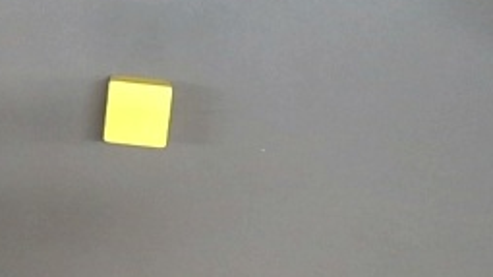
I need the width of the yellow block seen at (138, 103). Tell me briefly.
My estimate is 4.8 centimeters.
